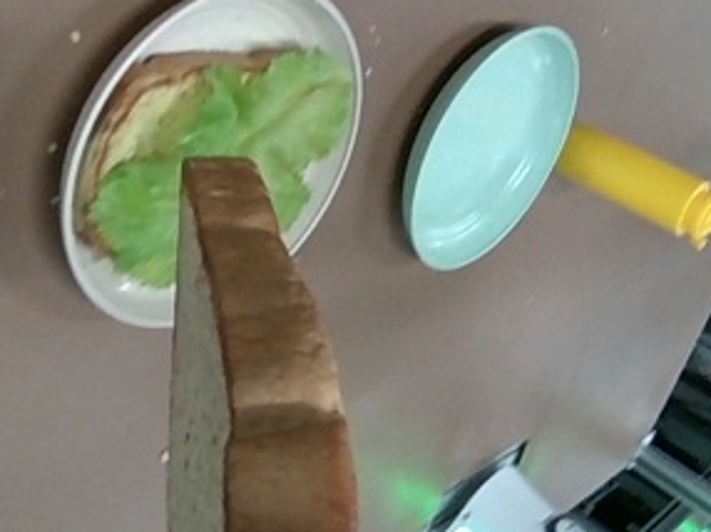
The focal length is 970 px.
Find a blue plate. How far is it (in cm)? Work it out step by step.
Pixel: (498, 120)
Endpoints: (427, 265), (547, 25)
Apparent size = sqrt((547 - 427)^2 + (265 - 25)^2) = 268 px
Physical size: about 19.8 cm
Distance = focal length * physical size / apparent size = 970 * 19.8 / 268 = 71.7 cm
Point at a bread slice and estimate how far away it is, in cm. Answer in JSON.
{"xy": [259, 443], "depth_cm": 14.6}
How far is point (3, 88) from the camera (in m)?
0.416
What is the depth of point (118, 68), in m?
0.431
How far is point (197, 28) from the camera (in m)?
0.474
